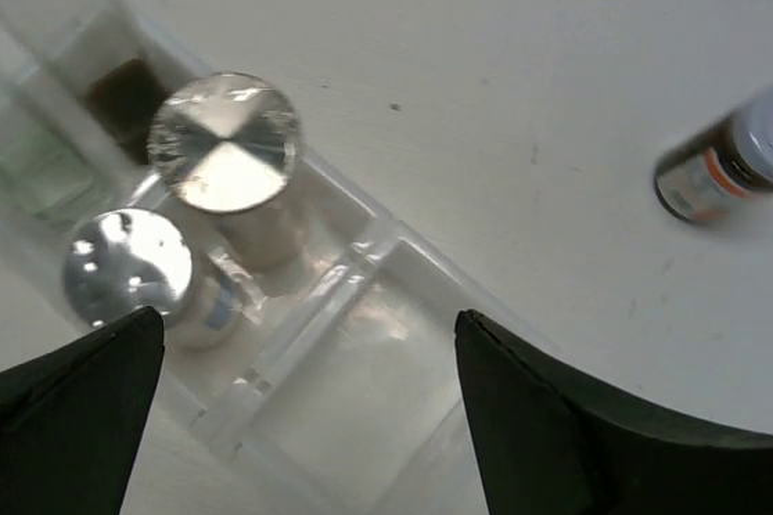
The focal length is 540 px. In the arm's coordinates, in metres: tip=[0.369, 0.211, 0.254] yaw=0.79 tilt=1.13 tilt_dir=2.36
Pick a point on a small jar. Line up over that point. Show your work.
Small jar: at (721, 170)
Going straight down, the gripper lands at: (323, 366)
Offset right in the picture ≈ 0.254 m
Offset up in the picture ≈ 0.121 m
Picture right, in the arm's axes = (cos(yaw), sin(yaw)) = (cos(0.79), sin(0.79)) = (0.704, 0.710)
Picture up, in the arm's axes = (-sin(yaw), cos(yaw)) = (-0.710, 0.704)
Move = offset right × picture right + offset up × picture up = 0.254 × (0.704, 0.710) + 0.121 × (-0.710, 0.704) = (0.093, 0.266) m
Goal = tip + move = (0.369, 0.211) + (0.093, 0.266) = (0.462, 0.477) m
Distance to move = √(0.093² + 0.266²) = 0.282 m
Already lined up (within 0.02 m)? 0.282 ≥ 0.02, so no
